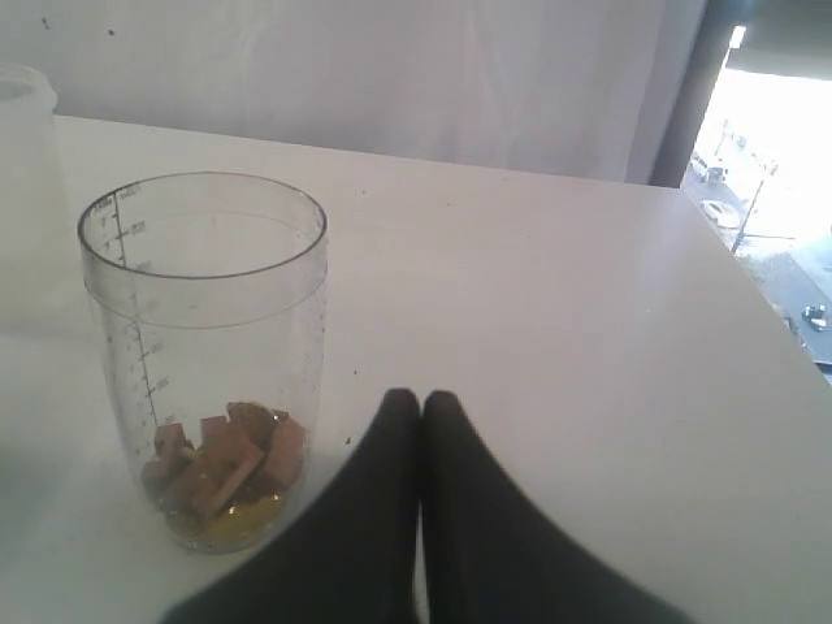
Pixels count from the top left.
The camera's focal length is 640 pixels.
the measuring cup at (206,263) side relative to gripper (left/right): left
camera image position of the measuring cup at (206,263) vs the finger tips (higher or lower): higher
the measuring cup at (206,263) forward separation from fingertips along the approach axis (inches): 5.9
